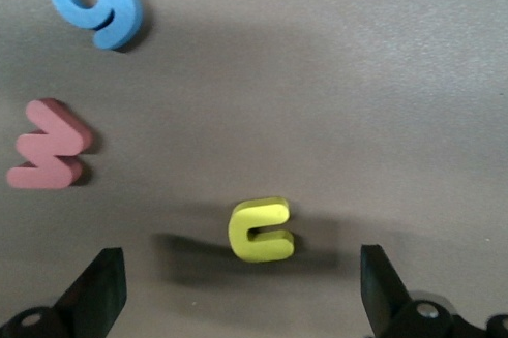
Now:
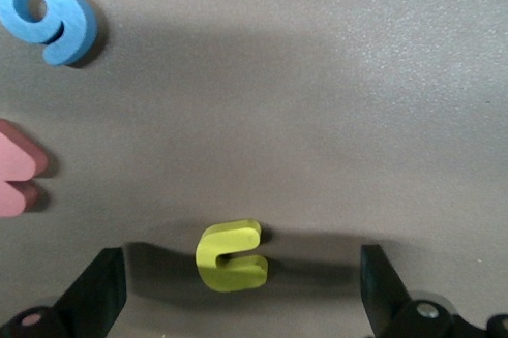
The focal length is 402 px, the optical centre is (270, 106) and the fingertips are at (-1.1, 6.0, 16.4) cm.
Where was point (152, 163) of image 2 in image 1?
[188, 143]
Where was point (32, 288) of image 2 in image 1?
[73, 257]
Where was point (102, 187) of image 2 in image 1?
[142, 164]
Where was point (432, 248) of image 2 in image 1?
[438, 236]
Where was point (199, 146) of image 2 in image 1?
[231, 128]
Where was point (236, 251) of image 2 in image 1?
[266, 225]
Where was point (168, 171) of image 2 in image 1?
[202, 150]
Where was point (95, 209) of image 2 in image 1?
[134, 184]
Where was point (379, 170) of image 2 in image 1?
[398, 155]
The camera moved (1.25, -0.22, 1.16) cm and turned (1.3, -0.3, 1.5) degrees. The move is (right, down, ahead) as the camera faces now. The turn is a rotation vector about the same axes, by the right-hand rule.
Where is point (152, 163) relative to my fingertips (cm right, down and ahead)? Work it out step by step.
Same point in image 1: (188, 143)
Lens distortion: small
Corrected for the turn = (188, 143) rotated by (-1.3, 0.3, -1.5) degrees = (191, 154)
Parallax in x = 191 - 152 = 39 px
Pixels from centre = 191 - 270 = -79 px
Depth = (focal length * move right - pixels from centre * move ahead) / parallax = (402 * 1.25 - (-79) * 1.16) / 39 = (502.5 - (-91.64)) / 39 = 594.14 / 39 = 15.2 cm
Right of the camera = (x - centre x) * depth / focal length = (152 - 270) * 15.2 / 402 = -4.5 cm
Down from the camera = (y - centre y) * depth / focal length = (163 - 106) * 15.2 / 402 = 2.2 cm
From the fingertips = (right, down, depth) - fingertips = (-4.5, 2.2, 15.2) - (-1.1, 6.0, 16.4) = (-3.4, -3.8, -1.2) cm
Is that point where the fingertips would close? no
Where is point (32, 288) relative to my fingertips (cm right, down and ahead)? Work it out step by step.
Same point in image 1: (73, 257)
Lens distortion: small
Corrected for the turn = (73, 257) rotated by (-1.3, 0.3, -1.5) degrees = (78, 272)
Parallax in x = 78 - 32 = 46 px
Pixels from centre = 78 - 270 = -192 px
Depth = (focal length * move right - pixels from centre * move ahead) / parallax = (402 * 1.25 - (-192) * 1.16) / 46 = (502.5 - (-222.72)) / 46 = 725.22 / 46 = 15.8 cm
Right of the camera ≈ -9.5 cm
Down from the camera ≈ 7.3 cm
From the fingertips = (right, down, depth) - fingertips = (-9.5, 7.3, 15.8) - (-1.1, 6.0, 16.4) = (-8.4, 1.3, -0.6) cm
Is that point where the fingertips would close? no
